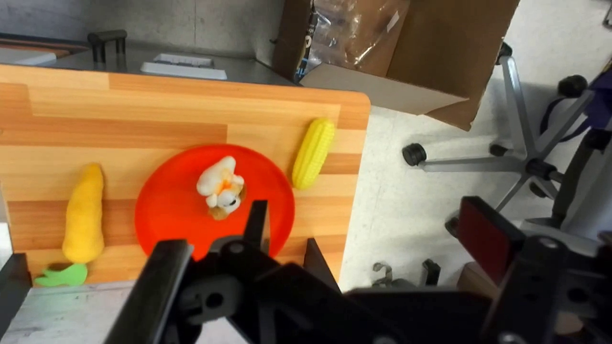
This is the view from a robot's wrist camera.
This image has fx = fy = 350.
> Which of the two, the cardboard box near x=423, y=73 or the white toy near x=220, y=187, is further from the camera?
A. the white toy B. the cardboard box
B
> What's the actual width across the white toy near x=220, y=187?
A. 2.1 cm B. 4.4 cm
B
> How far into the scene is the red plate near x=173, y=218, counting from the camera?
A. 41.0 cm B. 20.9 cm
A
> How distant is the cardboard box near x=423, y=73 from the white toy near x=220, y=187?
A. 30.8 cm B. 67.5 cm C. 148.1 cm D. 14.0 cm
B
